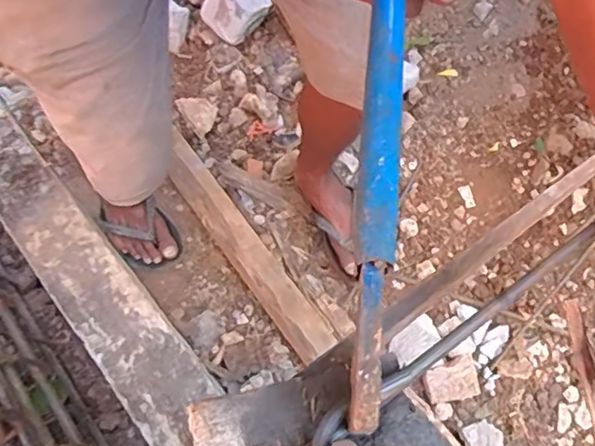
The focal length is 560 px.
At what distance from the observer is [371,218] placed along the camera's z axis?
0.261 metres

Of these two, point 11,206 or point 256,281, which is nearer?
point 256,281

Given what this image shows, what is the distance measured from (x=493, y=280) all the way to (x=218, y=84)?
0.734m

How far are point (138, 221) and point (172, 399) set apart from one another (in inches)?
13.85

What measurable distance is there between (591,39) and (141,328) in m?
0.905

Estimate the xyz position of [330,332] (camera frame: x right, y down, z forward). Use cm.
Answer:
(6.3, 19.5, 101.3)

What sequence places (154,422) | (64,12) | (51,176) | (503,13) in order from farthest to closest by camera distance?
(51,176), (503,13), (154,422), (64,12)

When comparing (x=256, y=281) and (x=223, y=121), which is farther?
(x=223, y=121)

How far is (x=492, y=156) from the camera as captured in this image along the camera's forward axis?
1083 mm

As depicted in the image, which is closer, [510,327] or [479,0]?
[510,327]

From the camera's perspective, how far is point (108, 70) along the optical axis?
616 millimetres

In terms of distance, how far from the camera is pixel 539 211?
0.560 m

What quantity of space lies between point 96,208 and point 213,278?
27.2cm

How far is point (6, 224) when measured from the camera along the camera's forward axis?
1148mm

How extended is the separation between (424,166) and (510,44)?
0.302 metres

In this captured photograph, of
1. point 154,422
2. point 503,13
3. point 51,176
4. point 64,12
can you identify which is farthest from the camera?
point 51,176

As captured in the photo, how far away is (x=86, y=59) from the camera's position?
1.984 ft

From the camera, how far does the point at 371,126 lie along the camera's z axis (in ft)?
0.957

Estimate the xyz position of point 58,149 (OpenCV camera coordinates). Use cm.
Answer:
(-48.3, -15.4, 123.0)

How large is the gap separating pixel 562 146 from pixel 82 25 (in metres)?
0.857

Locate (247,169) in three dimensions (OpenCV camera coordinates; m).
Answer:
(-0.097, -0.113, 1.182)

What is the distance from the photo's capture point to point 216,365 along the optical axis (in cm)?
105.4

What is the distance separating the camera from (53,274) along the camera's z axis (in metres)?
1.085
